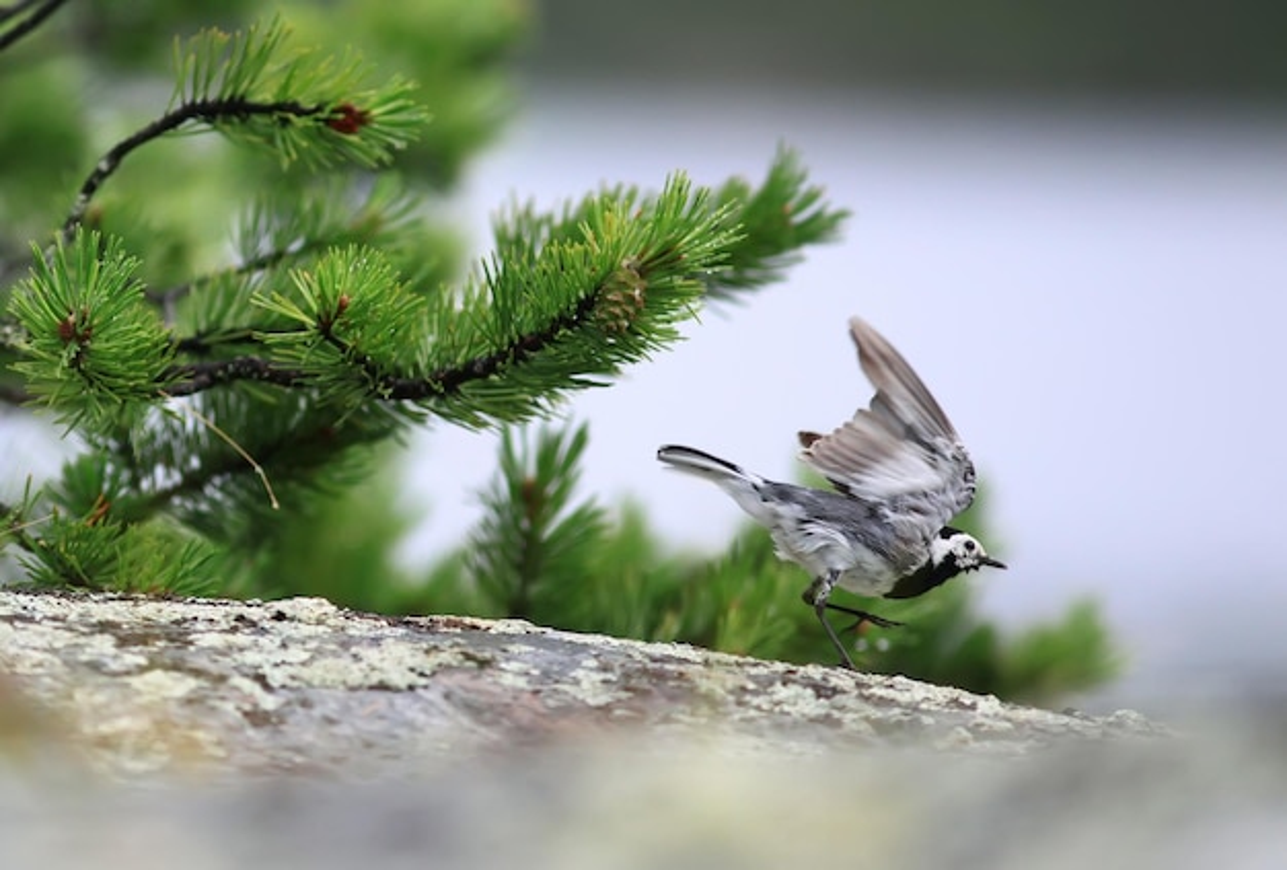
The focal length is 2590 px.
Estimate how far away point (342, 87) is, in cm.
116.0
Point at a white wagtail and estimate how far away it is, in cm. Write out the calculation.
Position in the image: (872, 494)
Edge pixels: (778, 552), (954, 437)
Size in the image = sqrt((954 - 778)**2 + (552 - 437)**2) = 210 px
Real size ~ 10.0 cm
Depth = focal length * real size / size in the image = 2590 * 10.0 / 210 = 123.3 cm
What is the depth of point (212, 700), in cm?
94.3
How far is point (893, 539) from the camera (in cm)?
123.1
